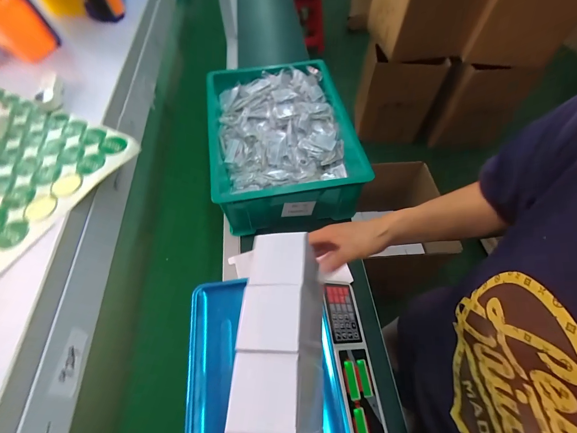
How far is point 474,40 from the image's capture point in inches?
56.03

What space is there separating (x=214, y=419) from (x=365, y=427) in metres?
0.25

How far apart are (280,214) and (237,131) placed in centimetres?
26.1

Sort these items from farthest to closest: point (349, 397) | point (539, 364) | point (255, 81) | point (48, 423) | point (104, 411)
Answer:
point (255, 81), point (104, 411), point (349, 397), point (539, 364), point (48, 423)

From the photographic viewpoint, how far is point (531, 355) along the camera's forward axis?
23.2 centimetres

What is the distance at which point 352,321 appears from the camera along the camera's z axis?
55.6 centimetres

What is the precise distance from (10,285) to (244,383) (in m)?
0.21

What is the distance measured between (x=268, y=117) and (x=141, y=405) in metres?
0.81

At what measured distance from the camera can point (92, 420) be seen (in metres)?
0.62

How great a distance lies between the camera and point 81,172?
20.7 centimetres

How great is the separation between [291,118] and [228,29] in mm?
936

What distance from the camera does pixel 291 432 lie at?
24.5 cm

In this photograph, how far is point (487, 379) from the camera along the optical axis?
0.29 m

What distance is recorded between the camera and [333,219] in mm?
732

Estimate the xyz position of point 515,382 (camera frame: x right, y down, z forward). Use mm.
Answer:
(218, 159, 260)

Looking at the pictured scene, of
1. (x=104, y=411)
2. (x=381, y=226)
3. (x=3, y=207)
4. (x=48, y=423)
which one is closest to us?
(x=48, y=423)

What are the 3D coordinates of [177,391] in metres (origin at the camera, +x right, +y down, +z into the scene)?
(-0.298, 0.472, 0.731)

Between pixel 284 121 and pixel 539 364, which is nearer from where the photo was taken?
pixel 539 364

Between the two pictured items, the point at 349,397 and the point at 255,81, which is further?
the point at 255,81

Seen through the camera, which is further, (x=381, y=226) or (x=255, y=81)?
(x=255, y=81)

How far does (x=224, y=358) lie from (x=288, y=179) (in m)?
0.43

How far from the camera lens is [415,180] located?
3.771ft

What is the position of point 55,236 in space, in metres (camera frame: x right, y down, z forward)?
(-0.157, 0.013, 0.182)
